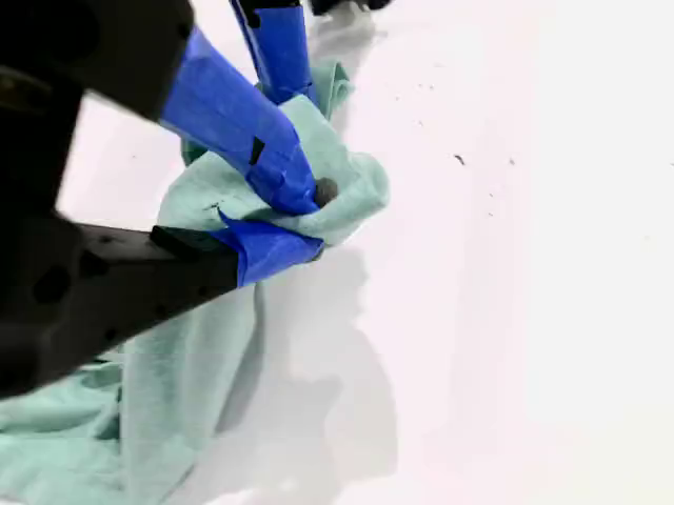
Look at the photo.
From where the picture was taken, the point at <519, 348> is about 161mm away.
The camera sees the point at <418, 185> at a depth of 213mm.
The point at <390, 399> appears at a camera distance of 170mm.
